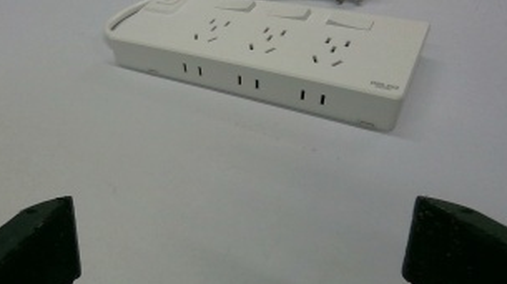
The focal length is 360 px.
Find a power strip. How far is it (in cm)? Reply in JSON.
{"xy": [318, 60], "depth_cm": 22.5}
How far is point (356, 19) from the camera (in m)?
0.249
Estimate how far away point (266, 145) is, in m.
0.218
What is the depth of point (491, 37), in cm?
26.0
